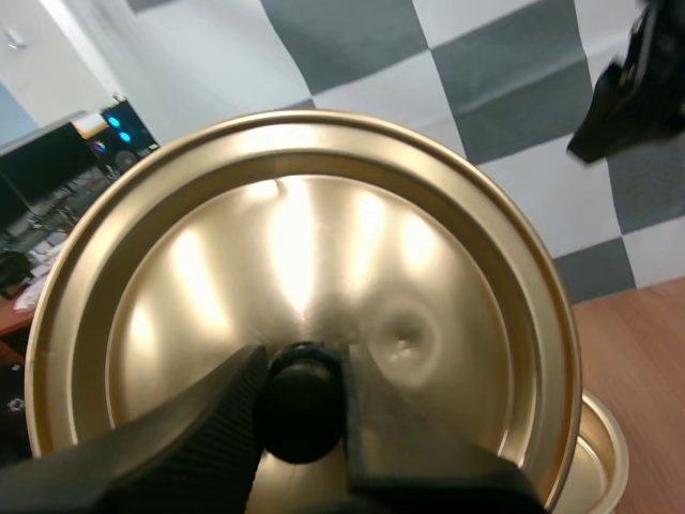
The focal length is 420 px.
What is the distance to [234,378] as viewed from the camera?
9.6 cm

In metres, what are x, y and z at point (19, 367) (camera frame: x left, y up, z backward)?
(1.397, -0.473, -1.743)

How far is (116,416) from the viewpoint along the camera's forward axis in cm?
14.7

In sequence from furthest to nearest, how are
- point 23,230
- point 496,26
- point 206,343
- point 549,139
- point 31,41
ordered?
point 31,41, point 23,230, point 549,139, point 496,26, point 206,343

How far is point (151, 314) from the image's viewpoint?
0.15 metres

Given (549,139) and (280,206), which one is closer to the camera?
(280,206)

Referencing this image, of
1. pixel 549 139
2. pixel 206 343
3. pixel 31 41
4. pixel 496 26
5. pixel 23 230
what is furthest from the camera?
pixel 31 41

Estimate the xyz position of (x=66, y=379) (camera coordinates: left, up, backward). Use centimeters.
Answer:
(9.7, -4.2, -14.1)

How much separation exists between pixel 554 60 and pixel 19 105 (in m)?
4.77

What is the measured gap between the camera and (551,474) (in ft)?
0.45

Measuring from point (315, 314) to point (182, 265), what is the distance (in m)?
0.05

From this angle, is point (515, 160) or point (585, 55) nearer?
point (585, 55)

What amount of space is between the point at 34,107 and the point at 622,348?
15.638ft

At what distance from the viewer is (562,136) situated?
0.51 meters

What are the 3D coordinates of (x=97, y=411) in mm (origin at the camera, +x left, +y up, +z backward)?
(89, -55, -145)

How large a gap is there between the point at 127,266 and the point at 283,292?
57 millimetres

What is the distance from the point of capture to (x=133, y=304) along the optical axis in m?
0.15

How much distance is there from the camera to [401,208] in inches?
5.97

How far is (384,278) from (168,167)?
0.09 metres

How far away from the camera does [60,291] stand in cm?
14.3

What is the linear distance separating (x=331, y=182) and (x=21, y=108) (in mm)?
4878

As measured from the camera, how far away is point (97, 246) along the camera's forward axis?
0.472 feet

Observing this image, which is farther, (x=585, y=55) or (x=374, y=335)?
(x=585, y=55)
